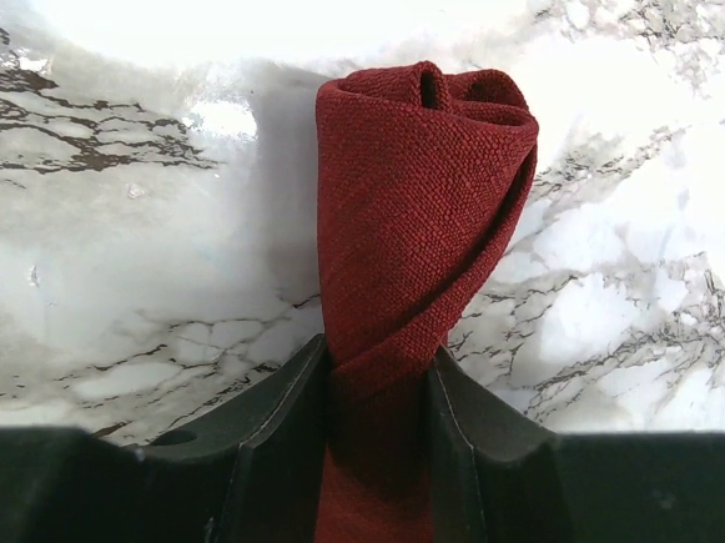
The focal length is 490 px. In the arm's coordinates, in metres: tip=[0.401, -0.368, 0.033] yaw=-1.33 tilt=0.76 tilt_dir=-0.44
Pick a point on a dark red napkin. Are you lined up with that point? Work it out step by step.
Dark red napkin: at (427, 152)
Spot straight below the gripper: (375, 348)
Error right in the picture ~ -0.001 m
Error up in the picture ~ 0.059 m
Picture right, in the arm's axes = (cos(yaw), sin(yaw)) = (cos(-1.33), sin(-1.33)) = (0.238, -0.971)
Picture up, in the arm's axes = (-sin(yaw), cos(yaw)) = (0.971, 0.238)
Move = error right * picture right + error up * picture up = -0.001 * (0.238, -0.971) + 0.059 * (0.971, 0.238) = (0.057, 0.015) m
Goal = tip + move = (0.401, -0.368) + (0.057, 0.015) = (0.458, -0.353) m
Distance to move = sqrt(0.057**2 + 0.015**2) = 0.059 m
Lined up (within 0.02 m)? 0.059 >= 0.02, so no
